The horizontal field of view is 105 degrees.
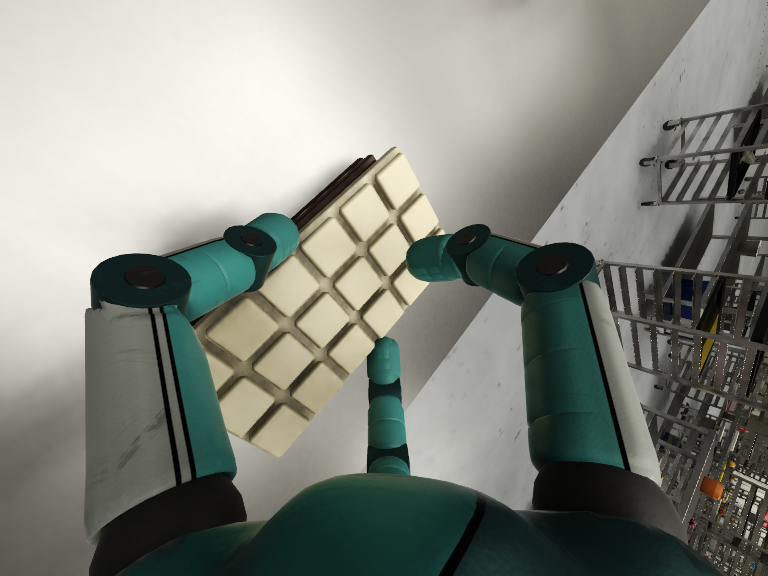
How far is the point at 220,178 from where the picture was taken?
0.141 metres

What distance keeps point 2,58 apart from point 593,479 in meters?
0.199

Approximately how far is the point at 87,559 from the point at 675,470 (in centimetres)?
584.9

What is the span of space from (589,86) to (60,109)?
0.415 meters

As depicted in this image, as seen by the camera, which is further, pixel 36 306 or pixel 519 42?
pixel 519 42

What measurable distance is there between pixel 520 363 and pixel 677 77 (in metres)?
3.091

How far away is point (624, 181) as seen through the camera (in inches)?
98.48

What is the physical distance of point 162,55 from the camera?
12.1 cm

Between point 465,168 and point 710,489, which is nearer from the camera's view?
point 465,168

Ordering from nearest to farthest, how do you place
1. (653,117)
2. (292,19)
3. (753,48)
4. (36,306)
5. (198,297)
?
(198,297) → (36,306) → (292,19) → (653,117) → (753,48)

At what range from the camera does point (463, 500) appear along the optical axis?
0.028 m

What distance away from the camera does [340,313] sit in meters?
0.144

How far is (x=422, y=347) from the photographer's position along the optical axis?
0.792 feet

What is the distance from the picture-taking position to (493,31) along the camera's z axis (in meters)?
0.220

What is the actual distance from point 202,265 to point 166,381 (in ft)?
0.118

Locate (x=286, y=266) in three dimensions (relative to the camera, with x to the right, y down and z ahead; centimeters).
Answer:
(-4.1, -0.9, 12.4)

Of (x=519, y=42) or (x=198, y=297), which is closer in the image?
(x=198, y=297)

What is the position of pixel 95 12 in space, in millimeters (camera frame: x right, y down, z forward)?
(-106, -101, 109)

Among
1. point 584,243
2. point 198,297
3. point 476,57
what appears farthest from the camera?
point 584,243

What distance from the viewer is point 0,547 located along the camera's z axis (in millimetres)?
122

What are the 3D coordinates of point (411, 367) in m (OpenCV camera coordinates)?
(0.022, 0.064, 0.239)

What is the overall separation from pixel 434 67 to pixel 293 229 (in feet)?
0.530

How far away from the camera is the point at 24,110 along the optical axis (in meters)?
0.104
